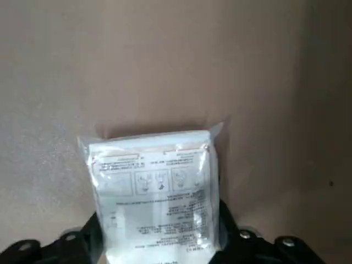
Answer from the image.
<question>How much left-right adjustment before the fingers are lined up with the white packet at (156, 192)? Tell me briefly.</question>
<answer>About 2mm to the left, I think.</answer>
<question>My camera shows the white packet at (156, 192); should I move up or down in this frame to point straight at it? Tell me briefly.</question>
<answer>Looks like up.</answer>
